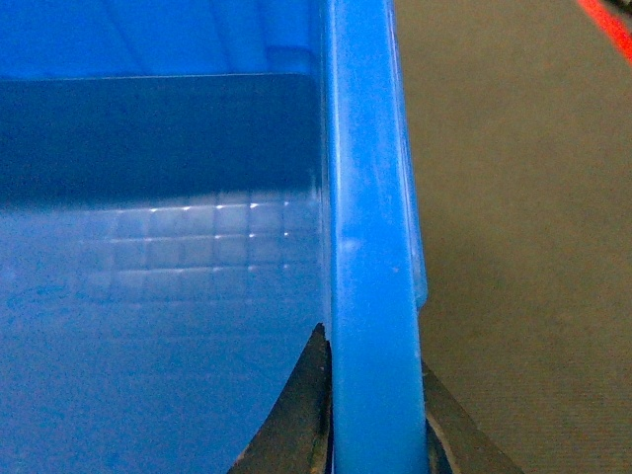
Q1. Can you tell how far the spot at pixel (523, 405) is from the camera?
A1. ~271 millimeters.

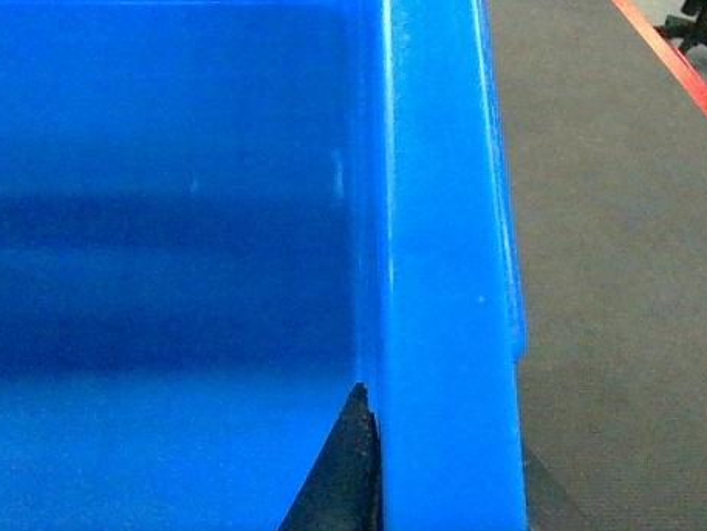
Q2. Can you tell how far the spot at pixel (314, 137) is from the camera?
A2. ~268 millimeters.

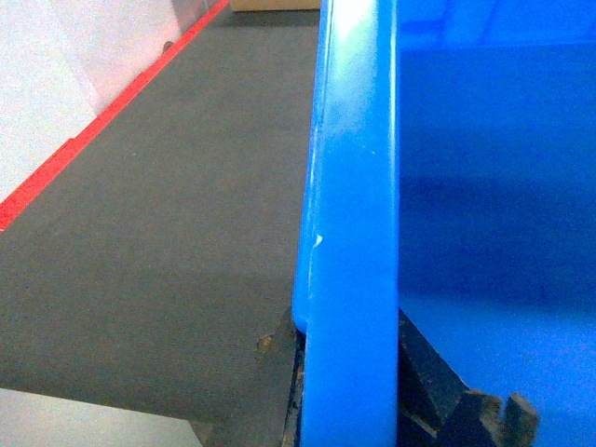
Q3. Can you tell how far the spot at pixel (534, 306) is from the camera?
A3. ~211 millimeters.

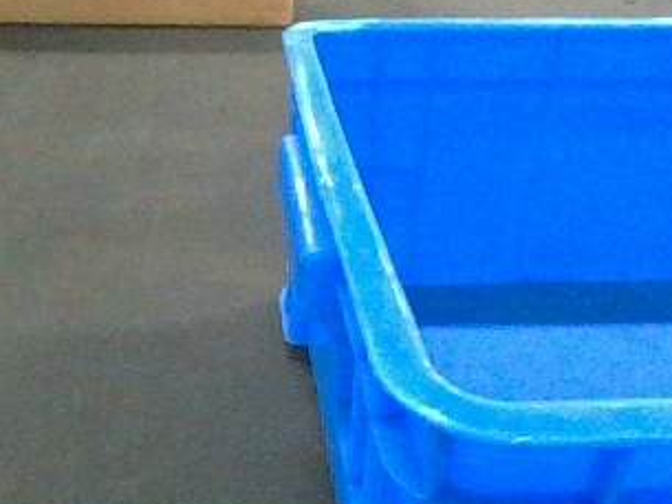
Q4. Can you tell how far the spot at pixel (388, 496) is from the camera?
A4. ~239 millimeters.

